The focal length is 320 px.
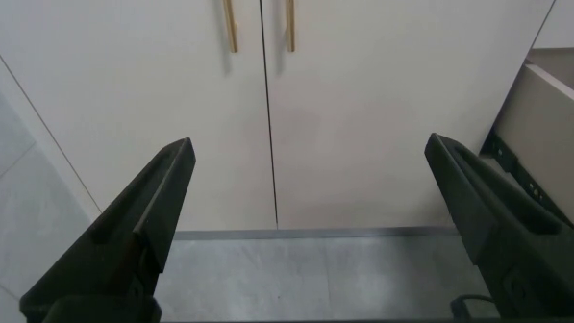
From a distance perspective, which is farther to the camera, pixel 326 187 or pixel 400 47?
pixel 326 187

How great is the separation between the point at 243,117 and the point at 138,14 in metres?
0.223

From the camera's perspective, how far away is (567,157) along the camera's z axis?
45.9 cm

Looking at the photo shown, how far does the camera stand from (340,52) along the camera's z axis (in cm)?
48.8

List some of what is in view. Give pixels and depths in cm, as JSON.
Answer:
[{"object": "cabinet doors", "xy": [367, 98], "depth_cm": 54.5}]

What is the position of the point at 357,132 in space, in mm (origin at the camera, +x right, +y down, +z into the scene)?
(133, -56, 597)

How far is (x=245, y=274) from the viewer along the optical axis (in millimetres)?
846

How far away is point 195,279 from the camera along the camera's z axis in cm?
83.2

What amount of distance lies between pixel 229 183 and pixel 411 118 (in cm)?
39.1

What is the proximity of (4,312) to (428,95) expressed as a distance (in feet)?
2.638

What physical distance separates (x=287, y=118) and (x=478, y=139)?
1.244ft

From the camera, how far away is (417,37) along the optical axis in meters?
0.474

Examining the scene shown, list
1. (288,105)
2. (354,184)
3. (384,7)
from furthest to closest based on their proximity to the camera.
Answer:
(354,184) → (288,105) → (384,7)

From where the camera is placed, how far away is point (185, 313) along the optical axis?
0.761 m

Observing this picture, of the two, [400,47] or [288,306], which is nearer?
[400,47]

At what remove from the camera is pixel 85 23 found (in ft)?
1.464

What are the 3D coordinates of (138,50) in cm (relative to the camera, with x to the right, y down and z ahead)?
(-22.6, -16.9, 47.6)

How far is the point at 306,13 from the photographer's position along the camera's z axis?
44.7cm
